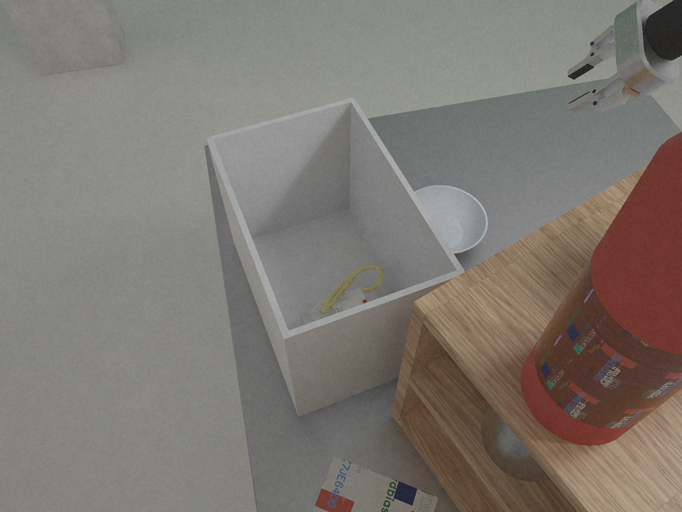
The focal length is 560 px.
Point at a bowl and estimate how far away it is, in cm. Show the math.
Pixel: (455, 215)
Edge pixels: (439, 185), (477, 244)
Size in the image = √((477 - 439)² + (244 - 185)²) = 70 px
Actual size ≈ 11.5 cm
Depth = focal length × actual size / size in the image = 560 × 11.5 / 70 = 92.0 cm
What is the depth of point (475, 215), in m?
0.884
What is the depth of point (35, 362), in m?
1.462
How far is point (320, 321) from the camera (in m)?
0.555
